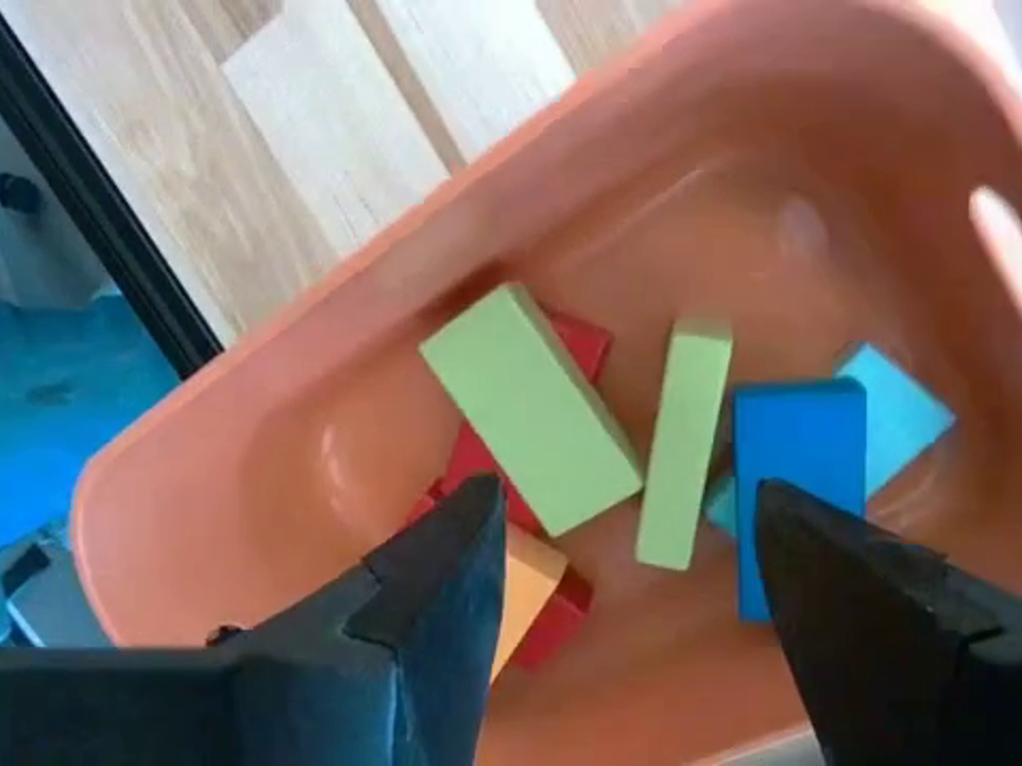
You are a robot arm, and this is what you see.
Hey, how wide's the light green block near (501, 362)? Reply in plain English. Answer: It's about 30 mm across.
how long is the light green block near (501, 362)
Reply in plain English. Answer: 61 mm or so.
The light green block near (501, 362) — depth? Reply in plain English. Answer: Its depth is about 173 mm.
